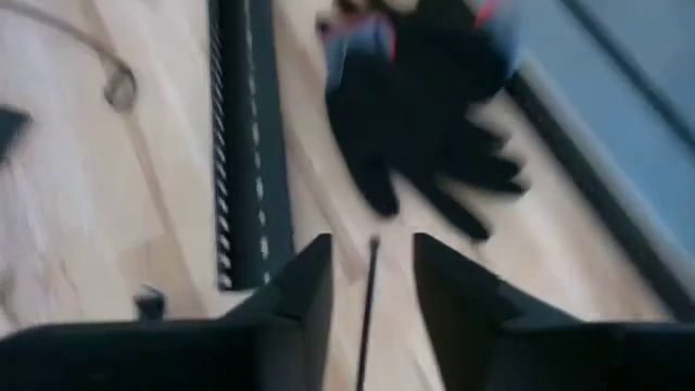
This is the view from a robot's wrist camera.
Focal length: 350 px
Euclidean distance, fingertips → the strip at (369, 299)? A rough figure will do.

18 cm

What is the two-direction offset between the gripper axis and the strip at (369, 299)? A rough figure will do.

right 1 cm, down 12 cm

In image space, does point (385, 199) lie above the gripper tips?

yes

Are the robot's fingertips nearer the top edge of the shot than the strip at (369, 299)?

yes

